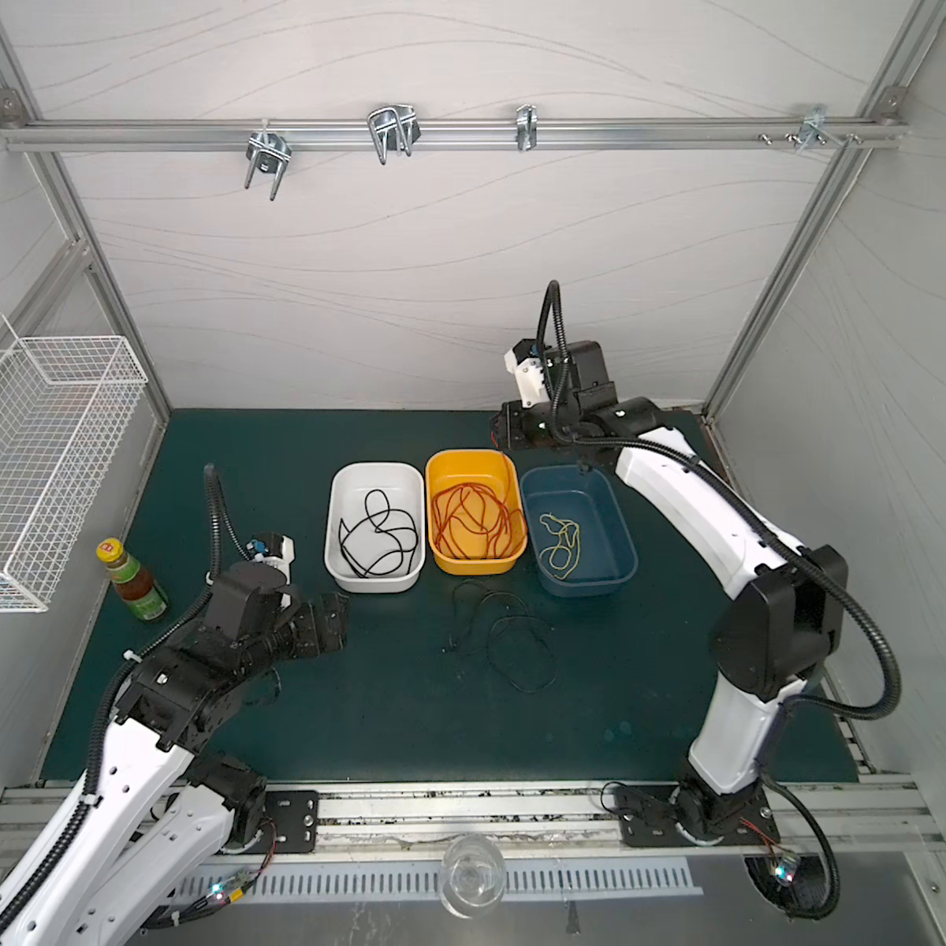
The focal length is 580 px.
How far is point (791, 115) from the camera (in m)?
0.836
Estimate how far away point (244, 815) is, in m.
0.648
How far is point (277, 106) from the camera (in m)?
0.801
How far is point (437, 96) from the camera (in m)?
0.809
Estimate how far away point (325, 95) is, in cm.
79.8
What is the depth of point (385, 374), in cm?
115.4
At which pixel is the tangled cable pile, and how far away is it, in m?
(498, 622), 0.919 m
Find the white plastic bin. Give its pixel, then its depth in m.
(375, 532), 1.020 m
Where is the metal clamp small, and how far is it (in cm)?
(526, 129), 80.0 cm
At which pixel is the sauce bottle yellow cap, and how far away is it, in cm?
(137, 589), 85.3 cm
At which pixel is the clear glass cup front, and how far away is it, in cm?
(472, 875), 64.8 cm
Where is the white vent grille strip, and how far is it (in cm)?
(393, 880), 71.1 cm
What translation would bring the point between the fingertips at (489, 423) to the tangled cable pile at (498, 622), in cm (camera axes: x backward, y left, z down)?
-5.3, -2.2, 31.3
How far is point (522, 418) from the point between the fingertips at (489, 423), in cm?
11.2
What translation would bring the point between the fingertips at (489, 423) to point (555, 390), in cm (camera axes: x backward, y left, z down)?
18.6, -5.5, -2.6
